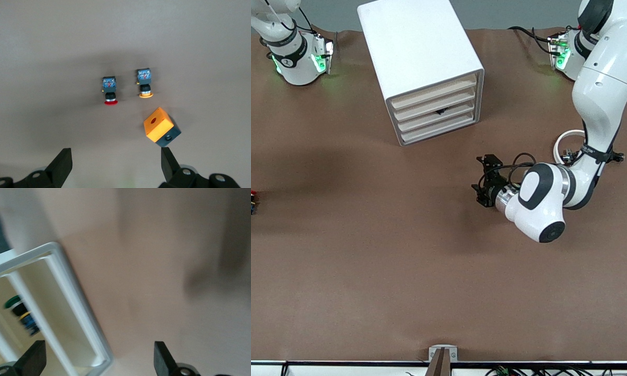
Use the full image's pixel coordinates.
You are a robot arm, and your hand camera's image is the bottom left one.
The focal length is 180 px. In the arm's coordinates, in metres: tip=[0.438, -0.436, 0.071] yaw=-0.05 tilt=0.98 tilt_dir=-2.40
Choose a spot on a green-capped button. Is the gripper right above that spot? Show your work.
Green-capped button: at (16, 303)
Going straight down, the gripper lands at: (154, 302)
Offset right in the picture: about -0.219 m
Offset up in the picture: about -0.091 m
Picture right, in the arm's axes = (cos(yaw), sin(yaw)) = (cos(-0.05), sin(-0.05)) = (0.999, -0.050)
Picture up, in the arm's axes = (-sin(yaw), cos(yaw)) = (0.050, 0.999)
Move = offset right * picture right + offset up * picture up = -0.219 * (0.999, -0.050) + (-0.091) * (0.050, 0.999) = (-0.223, -0.080) m
New position = tip + move = (0.438, -0.436) + (-0.223, -0.080) = (0.215, -0.516) m
Distance to move = sqrt((-0.223)^2 + (-0.080)^2) = 0.237 m
Lined up (within 0.02 m)? 0.237 >= 0.02, so no
